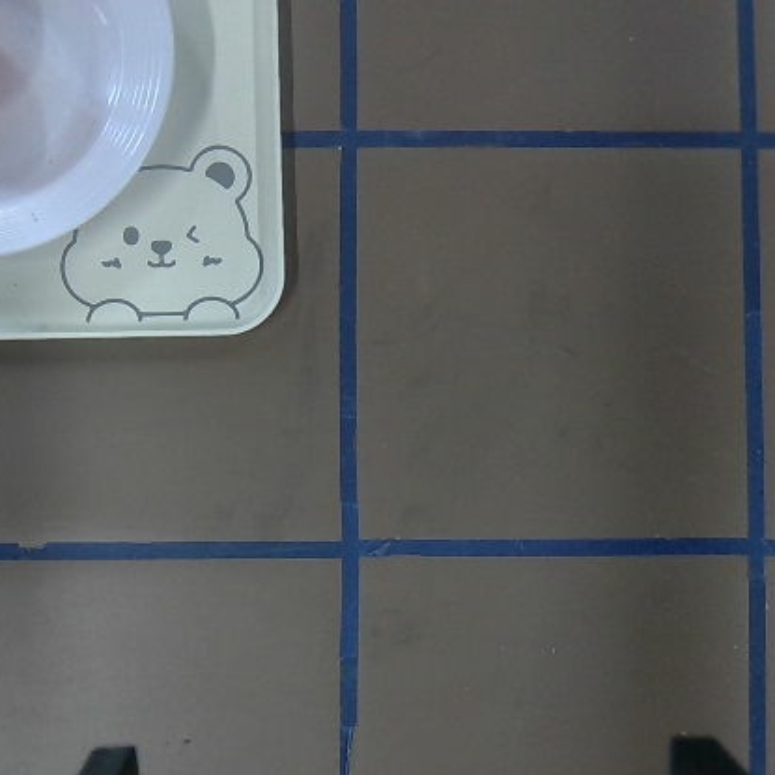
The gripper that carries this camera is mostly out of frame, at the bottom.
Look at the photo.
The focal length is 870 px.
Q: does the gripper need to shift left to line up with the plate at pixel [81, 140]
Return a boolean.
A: True
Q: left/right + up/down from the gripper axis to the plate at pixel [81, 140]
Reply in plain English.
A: To line the gripper up with the plate at pixel [81, 140] in its own frame, it should move 0.159m to the left and 0.196m up.
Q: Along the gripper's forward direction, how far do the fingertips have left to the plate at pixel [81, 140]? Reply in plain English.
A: Along where the gripper points, the separation between its tips and the plate at pixel [81, 140] is 0.365m.
